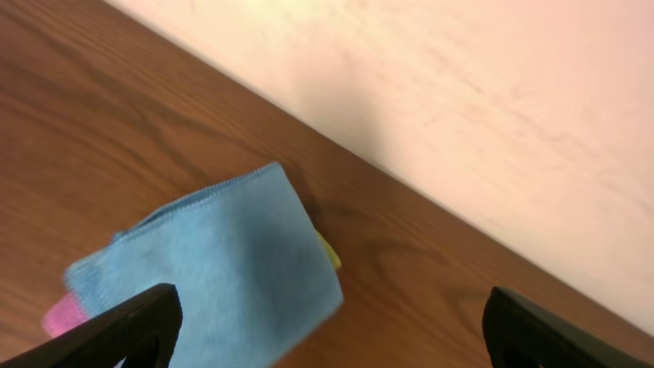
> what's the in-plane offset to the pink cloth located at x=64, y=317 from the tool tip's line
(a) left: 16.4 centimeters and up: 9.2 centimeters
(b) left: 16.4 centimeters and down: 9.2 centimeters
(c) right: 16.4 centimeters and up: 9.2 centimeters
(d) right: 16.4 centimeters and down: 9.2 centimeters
(b)
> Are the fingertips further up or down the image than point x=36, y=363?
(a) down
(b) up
(b)
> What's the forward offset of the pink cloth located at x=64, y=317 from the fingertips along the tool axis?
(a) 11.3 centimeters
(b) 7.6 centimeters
(b)
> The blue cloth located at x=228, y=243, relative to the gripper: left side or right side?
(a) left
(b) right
(a)
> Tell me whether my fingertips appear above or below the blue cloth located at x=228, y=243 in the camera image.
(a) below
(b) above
(a)
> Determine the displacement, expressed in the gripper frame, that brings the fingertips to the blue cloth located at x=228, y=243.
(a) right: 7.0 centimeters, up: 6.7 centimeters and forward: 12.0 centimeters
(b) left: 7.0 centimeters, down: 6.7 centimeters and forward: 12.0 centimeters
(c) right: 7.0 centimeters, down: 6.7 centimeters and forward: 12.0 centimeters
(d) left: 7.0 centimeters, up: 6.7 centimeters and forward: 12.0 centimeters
(b)
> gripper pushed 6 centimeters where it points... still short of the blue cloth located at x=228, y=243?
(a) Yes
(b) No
(a)
